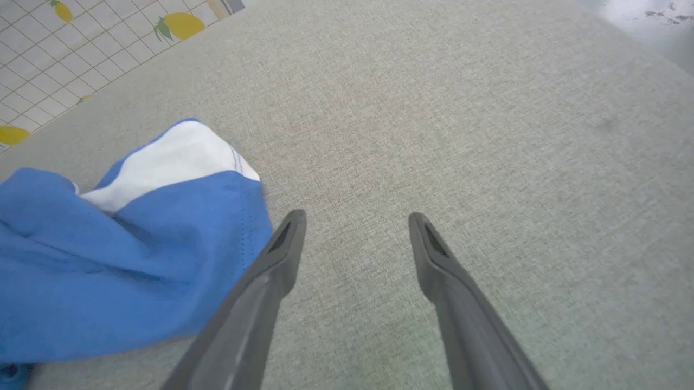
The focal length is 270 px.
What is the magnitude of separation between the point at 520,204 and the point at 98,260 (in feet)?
0.725

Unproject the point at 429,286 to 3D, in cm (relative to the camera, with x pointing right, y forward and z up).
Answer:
(2.6, 8.5, -2.9)

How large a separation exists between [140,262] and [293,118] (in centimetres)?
12.2

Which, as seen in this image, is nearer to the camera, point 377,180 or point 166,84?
point 377,180

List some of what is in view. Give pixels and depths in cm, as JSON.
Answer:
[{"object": "garment", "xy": [135, 271], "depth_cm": 14.5}]

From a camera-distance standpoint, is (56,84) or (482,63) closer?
(482,63)

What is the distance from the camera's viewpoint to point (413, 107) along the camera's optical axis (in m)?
0.170

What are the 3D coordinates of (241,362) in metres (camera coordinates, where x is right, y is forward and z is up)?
(-0.023, 0.058, -0.037)

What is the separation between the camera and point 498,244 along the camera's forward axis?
129 mm

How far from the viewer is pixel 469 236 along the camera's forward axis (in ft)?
0.434

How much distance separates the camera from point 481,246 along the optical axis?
5.12 inches

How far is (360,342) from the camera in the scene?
0.119 metres

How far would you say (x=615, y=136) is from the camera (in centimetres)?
14.4

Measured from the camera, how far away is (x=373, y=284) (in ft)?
0.424

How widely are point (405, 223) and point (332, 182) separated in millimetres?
48

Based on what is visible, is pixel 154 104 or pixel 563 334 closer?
pixel 563 334

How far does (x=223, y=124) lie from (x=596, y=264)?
0.234m

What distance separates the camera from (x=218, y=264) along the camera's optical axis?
0.130m
